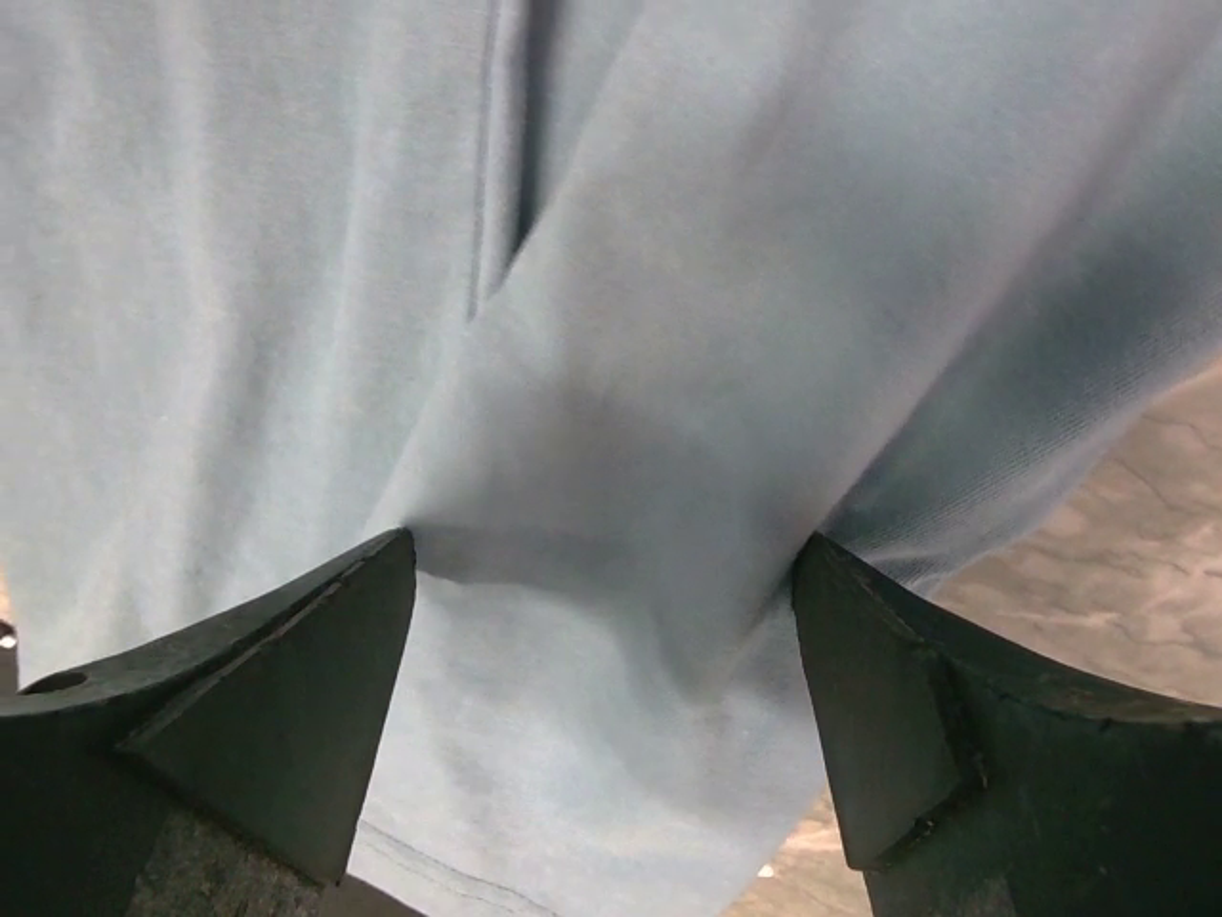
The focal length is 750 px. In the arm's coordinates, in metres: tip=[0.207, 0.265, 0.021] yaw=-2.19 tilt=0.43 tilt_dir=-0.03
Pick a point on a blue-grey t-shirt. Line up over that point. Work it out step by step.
Blue-grey t-shirt: pixel (667, 287)
Where the gripper would land: (605, 537)
Offset right in the picture ≈ 0.012 m
Offset up in the picture ≈ 0.053 m
Picture right, in the arm's axes = (cos(yaw), sin(yaw)) = (cos(-2.19), sin(-2.19)) = (-0.580, -0.814)
Picture up, in the arm's axes = (-sin(yaw), cos(yaw)) = (0.814, -0.580)
Move = offset right · picture right + offset up · picture up = 0.012 · (-0.580, -0.814) + 0.053 · (0.814, -0.580) = (0.036, -0.041) m
New position = tip + move = (0.207, 0.265) + (0.036, -0.041) = (0.243, 0.224) m
Length of the move = √(0.036² + (-0.041)²) = 0.055 m
Lined up before moving (within 0.02 m)? 0.055 ≥ 0.02, so no
